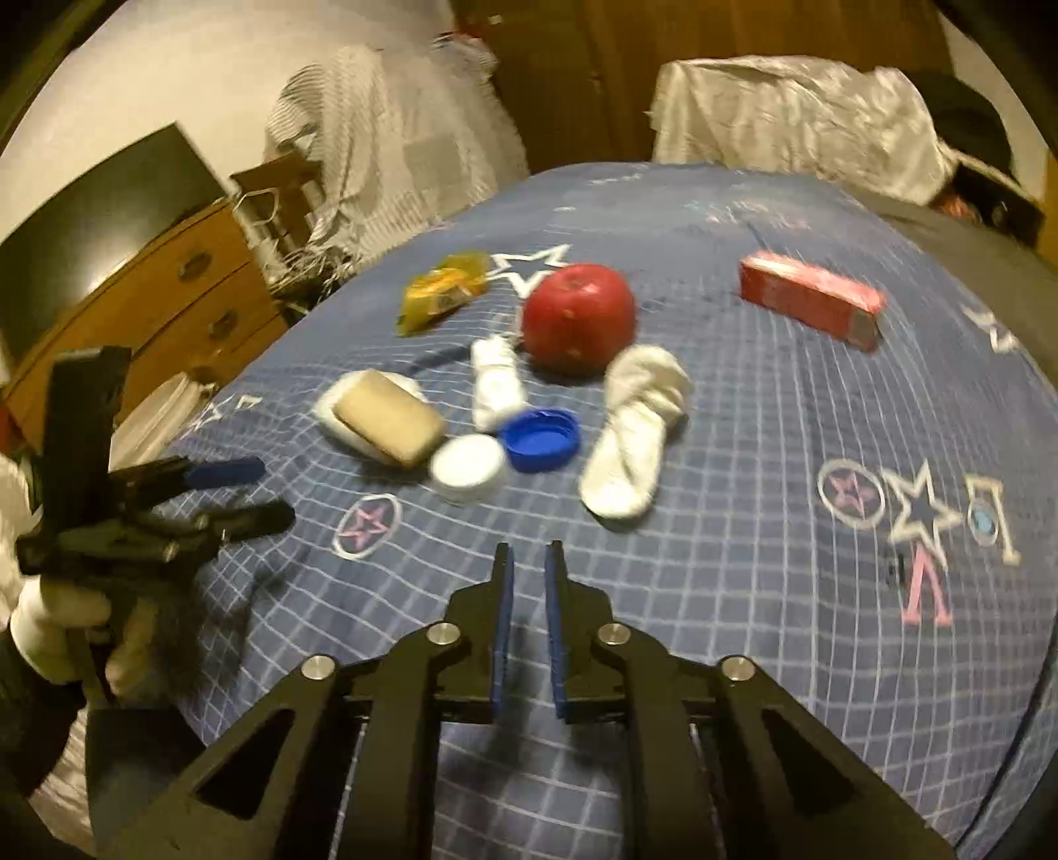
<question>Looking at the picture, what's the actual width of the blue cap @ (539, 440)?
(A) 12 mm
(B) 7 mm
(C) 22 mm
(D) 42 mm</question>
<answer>(D)</answer>
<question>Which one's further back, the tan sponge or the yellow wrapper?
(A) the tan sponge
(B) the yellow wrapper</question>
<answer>(B)</answer>
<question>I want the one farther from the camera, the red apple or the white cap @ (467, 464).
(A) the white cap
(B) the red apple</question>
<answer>(B)</answer>
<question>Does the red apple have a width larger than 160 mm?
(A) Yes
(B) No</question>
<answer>(B)</answer>
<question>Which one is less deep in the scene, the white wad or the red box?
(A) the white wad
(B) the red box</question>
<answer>(A)</answer>
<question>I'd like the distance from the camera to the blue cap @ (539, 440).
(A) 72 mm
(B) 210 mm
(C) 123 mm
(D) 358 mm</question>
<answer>(B)</answer>
